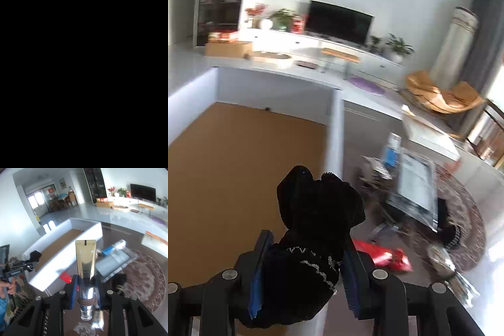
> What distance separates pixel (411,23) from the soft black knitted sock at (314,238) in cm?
Going straight from pixel (411,23) to the soft black knitted sock at (314,238) covers 384.6 cm.
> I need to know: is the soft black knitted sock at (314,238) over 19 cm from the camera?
no
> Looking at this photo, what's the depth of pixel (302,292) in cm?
The depth at pixel (302,292) is 8.3 cm.
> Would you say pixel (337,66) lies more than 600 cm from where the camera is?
no
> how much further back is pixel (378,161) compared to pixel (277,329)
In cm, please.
Subtracting the depth of pixel (277,329) from that of pixel (378,161) gives 22.5 cm.
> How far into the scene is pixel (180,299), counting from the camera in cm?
From the lens, pixel (180,299) is about 4.8 cm away.
